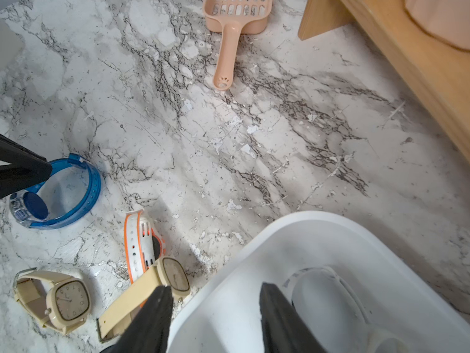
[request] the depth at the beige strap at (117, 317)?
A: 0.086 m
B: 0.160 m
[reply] B
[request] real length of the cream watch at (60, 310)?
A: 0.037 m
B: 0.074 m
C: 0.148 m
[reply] B
